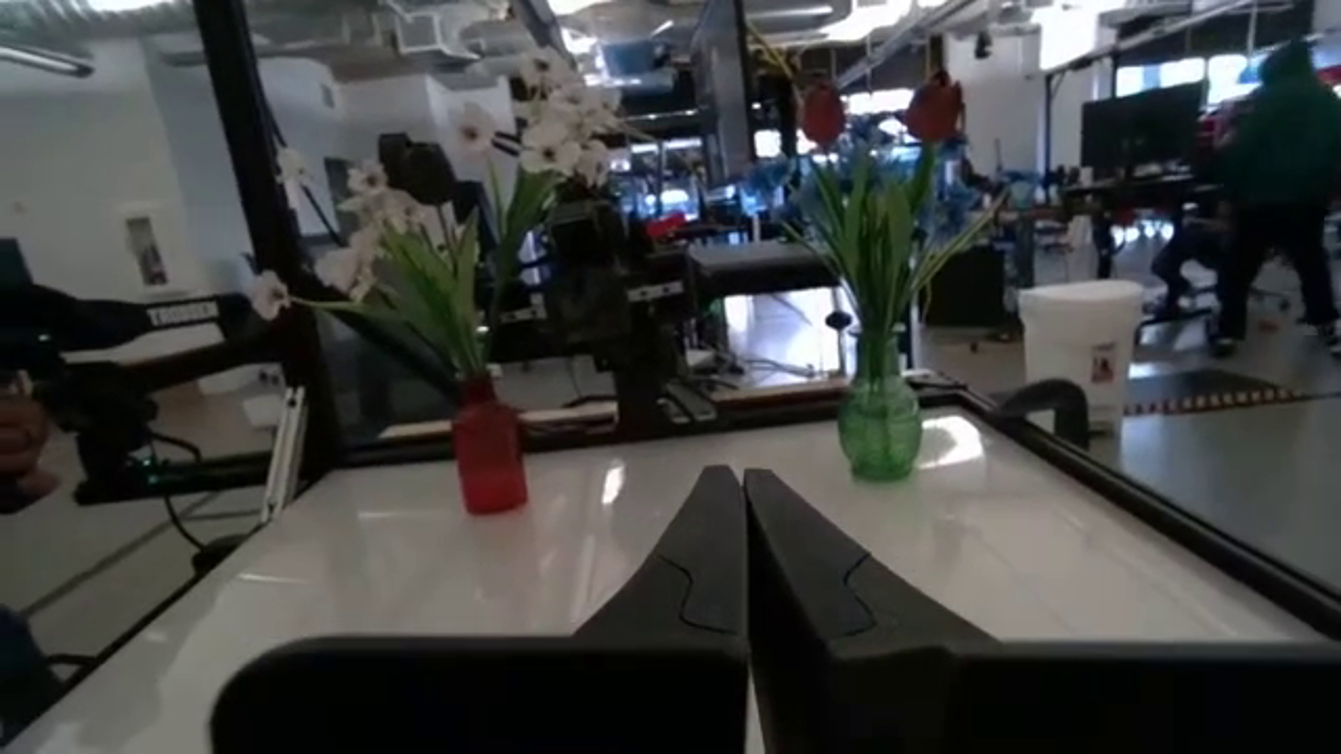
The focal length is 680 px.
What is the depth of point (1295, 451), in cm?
256.6
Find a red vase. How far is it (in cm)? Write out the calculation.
Location: (487, 426)
Endpoints: (479, 377), (495, 512)
Apparent size = sqrt((495 - 479)^2 + (512 - 377)^2) = 136 px
True size ≈ 12.5 cm
Depth = focal length * true size / apparent size = 680 * 12.5 / 136 = 62.5 cm
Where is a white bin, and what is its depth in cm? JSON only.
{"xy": [1082, 315], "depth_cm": 277.2}
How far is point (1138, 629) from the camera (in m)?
0.37
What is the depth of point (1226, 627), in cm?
36.8
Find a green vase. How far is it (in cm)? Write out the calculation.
Location: (883, 411)
Endpoints: (880, 338), (880, 480)
Apparent size = 480 - 338 = 142 px
True size ≈ 12.7 cm
Depth = focal length * true size / apparent size = 680 * 12.7 / 142 = 60.8 cm
